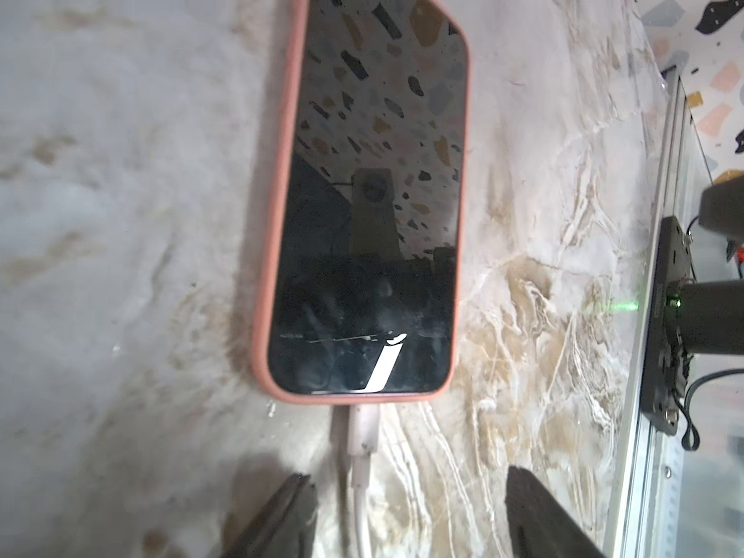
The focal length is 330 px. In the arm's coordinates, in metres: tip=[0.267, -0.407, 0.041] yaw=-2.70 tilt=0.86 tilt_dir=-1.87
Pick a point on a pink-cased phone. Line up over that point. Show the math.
Pink-cased phone: pixel (257, 338)
Where the gripper would land: (371, 465)
Gap right in the picture ~ -0.040 m
Gap up in the picture ~ 0.041 m
Picture right, in the arm's axes = (cos(yaw), sin(yaw)) = (cos(-2.70), sin(-2.70)) = (-0.904, -0.427)
Picture up, in the arm's axes = (-sin(yaw), cos(yaw)) = (0.427, -0.904)
Move = gap right * picture right + gap up * picture up = -0.040 * (-0.904, -0.427) + 0.041 * (0.427, -0.904) = (0.054, -0.020) m
Target = tip + move = (0.267, -0.407) + (0.054, -0.020) = (0.321, -0.427) m
Distance to move = sqrt(0.054**2 + (-0.020)**2) = 0.058 m
Lined up already (within 0.02 m)? 0.058 >= 0.02, so no
